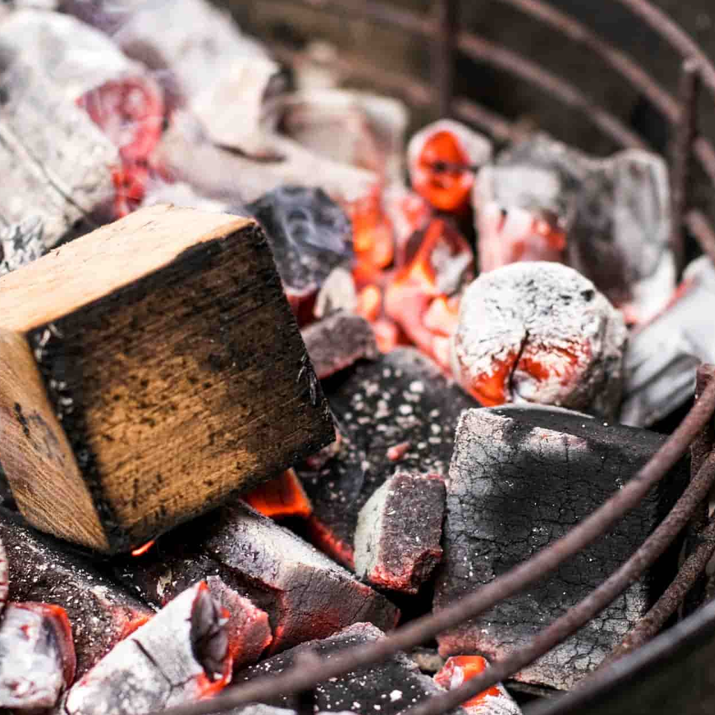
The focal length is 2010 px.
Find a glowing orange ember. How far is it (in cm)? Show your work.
Position in the image: (442, 172)
Endpoints: (438, 130), (448, 211)
Span in the image = √((448 - 438)² + (211 - 130)²) = 82 px
Actual span ≈ 2.4 cm
Distance = focal length · actual span / span in the image = 2010 · 2.4 / 82 = 58.8 cm
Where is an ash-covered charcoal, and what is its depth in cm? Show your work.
Position in the image: (536, 510)
Endpoints: (531, 681), (557, 410)
Span in the image = √((557 - 531)² + (681 - 410)²) = 272 px
Actual span ≈ 6.4 cm
Distance = focal length · actual span / span in the image = 2010 · 6.4 / 272 = 47.3 cm
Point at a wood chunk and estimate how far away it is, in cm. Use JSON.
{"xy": [140, 375], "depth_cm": 44.1}
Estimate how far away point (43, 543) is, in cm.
47.1
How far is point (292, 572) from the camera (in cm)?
46.4
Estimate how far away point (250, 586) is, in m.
0.469
